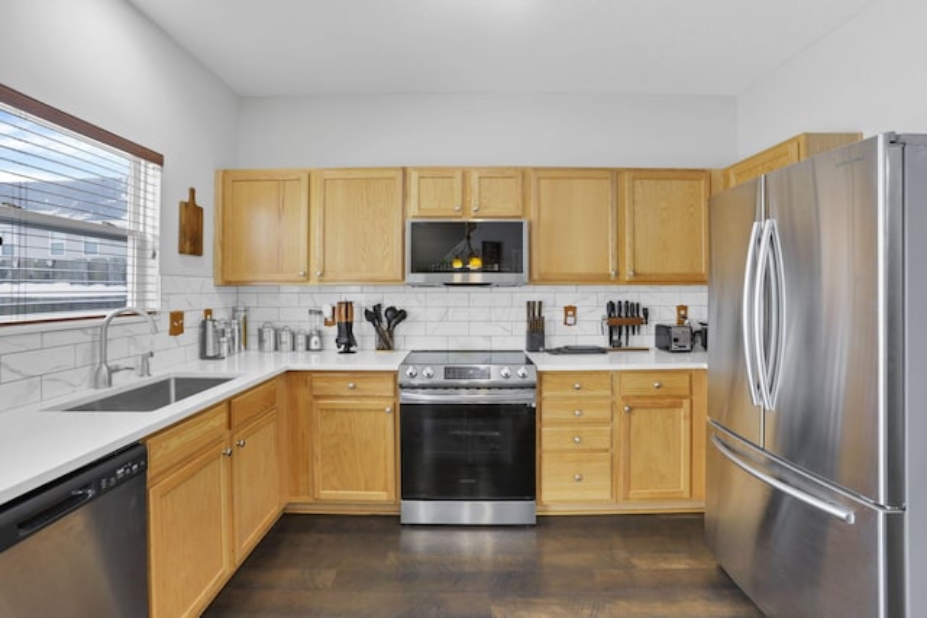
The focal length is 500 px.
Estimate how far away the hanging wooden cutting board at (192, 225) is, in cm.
287.7
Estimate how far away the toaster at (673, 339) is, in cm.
327.5
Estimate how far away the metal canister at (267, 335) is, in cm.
332.6
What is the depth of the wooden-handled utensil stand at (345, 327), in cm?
329.7
